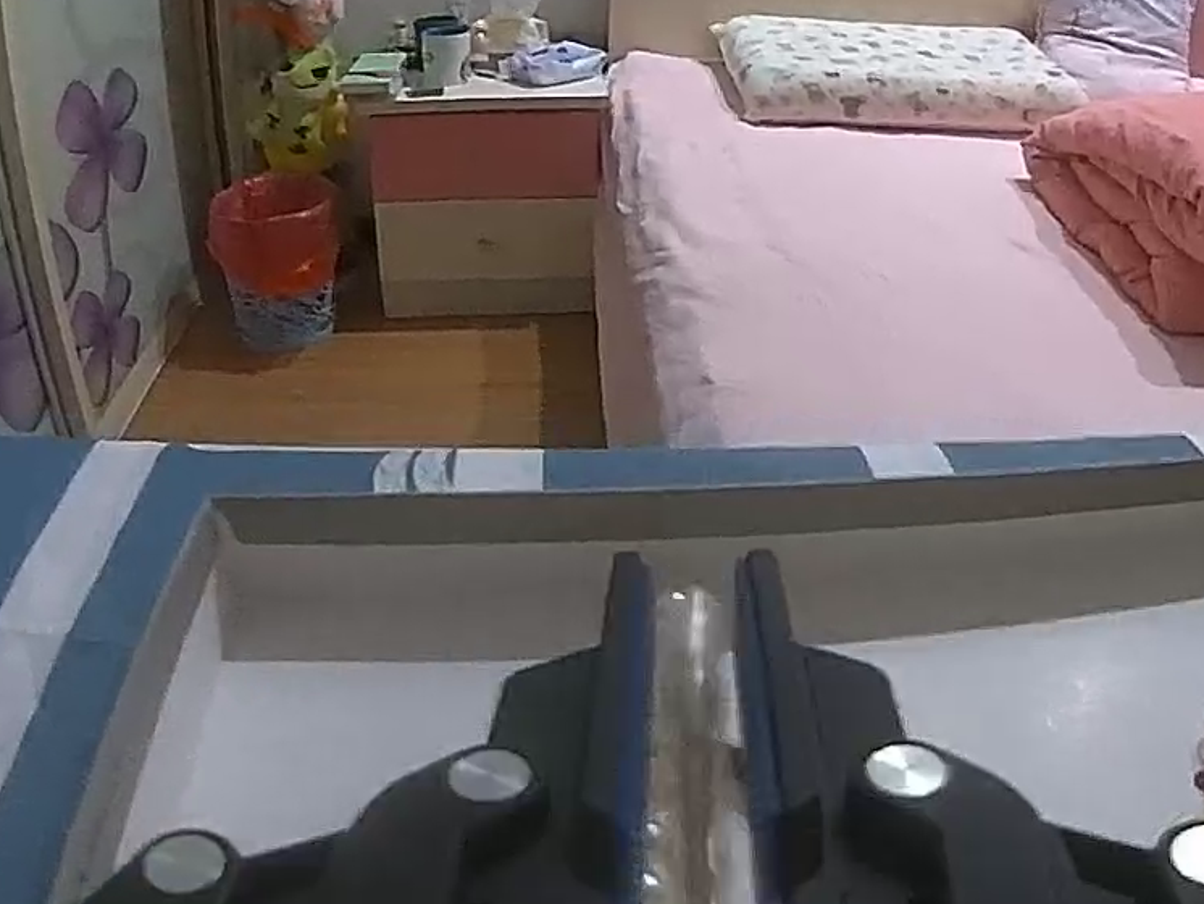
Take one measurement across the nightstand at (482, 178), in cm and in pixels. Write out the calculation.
Real size ≈ 45.7 cm
Opposite edges: (479, 78), (487, 315)
Size in pixels = √((487 − 479)² + (315 − 78)²) = 237 px
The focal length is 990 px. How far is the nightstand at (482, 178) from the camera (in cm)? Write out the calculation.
Depth = focal length × real size / size in pixels = 990 × 45.7 / 237 = 190.9 cm
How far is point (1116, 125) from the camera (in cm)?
121.2
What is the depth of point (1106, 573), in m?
0.253
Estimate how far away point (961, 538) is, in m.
0.251
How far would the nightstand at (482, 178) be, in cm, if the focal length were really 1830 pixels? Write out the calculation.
Depth = focal length × real size / size in pixels = 1830 × 45.7 / 237 = 352.9 cm
